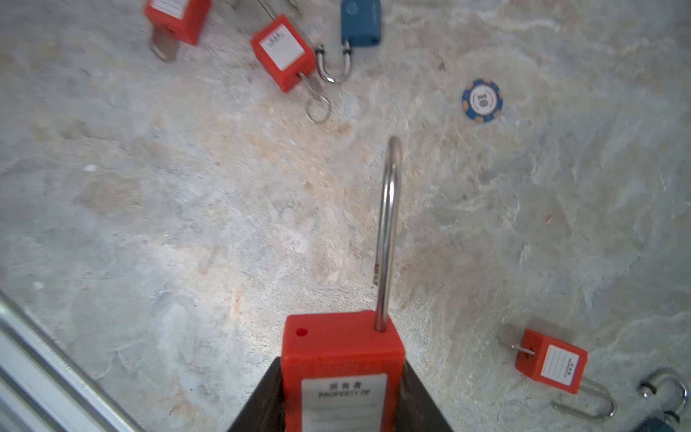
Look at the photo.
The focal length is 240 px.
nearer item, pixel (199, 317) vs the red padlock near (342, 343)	red padlock near (342, 343)
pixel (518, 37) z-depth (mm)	244
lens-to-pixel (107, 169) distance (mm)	227
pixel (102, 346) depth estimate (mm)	225
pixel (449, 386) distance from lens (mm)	236
